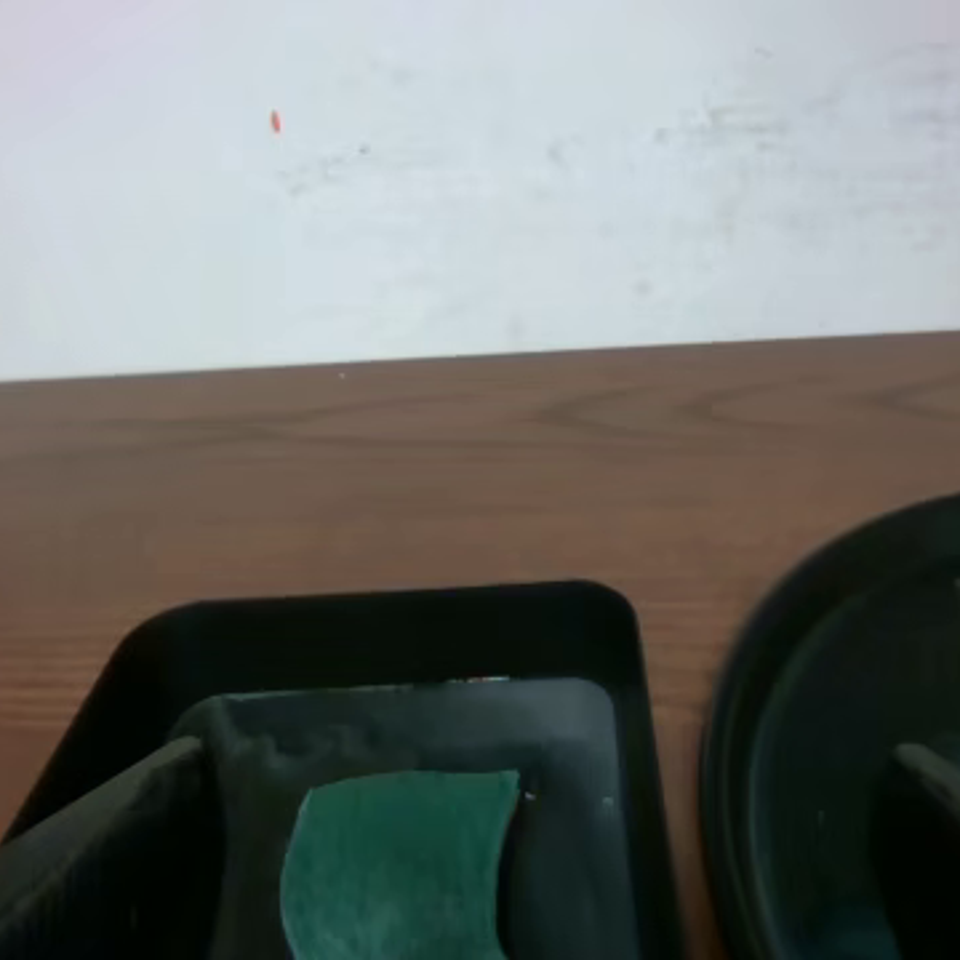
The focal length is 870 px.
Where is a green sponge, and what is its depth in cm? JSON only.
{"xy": [390, 876], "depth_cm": 23.6}
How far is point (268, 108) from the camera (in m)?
0.526
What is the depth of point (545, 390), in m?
0.570
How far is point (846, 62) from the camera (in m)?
0.511
